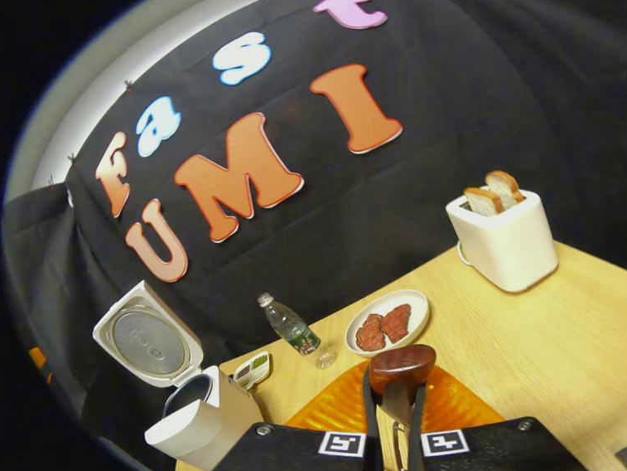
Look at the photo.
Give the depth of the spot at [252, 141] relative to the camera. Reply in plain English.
As far as I can tell, the spot at [252, 141] is 28.7 inches from the camera.
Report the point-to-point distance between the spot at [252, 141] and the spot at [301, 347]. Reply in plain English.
In the real scene, the spot at [252, 141] and the spot at [301, 347] are separated by 24.6 inches, point to point.
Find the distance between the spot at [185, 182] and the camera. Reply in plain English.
Looking through the camera, the spot at [185, 182] is about 31.2 inches away.
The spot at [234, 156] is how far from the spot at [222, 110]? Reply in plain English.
The spot at [222, 110] and the spot at [234, 156] sit about 7.3 inches from each other.
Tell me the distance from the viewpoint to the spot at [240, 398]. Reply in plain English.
Measured from the camera, the spot at [240, 398] is 17.0 inches away.
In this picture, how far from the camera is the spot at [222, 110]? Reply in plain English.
The distance from the camera to the spot at [222, 110] is 28.5 inches.
